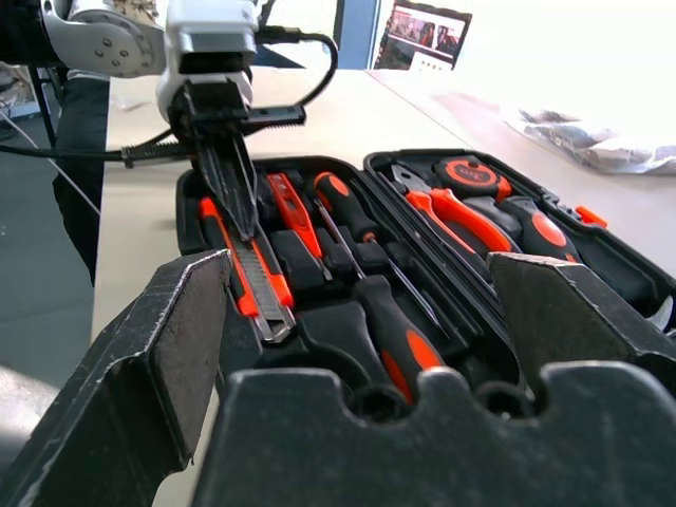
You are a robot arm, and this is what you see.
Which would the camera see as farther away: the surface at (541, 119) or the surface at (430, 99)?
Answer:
The surface at (430, 99).
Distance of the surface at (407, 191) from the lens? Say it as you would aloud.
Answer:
Three hundred twenty-eight millimetres.
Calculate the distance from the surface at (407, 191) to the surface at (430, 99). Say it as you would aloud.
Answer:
Three hundred sixty-nine millimetres.
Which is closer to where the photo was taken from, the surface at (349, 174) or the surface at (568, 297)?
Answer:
The surface at (568, 297).
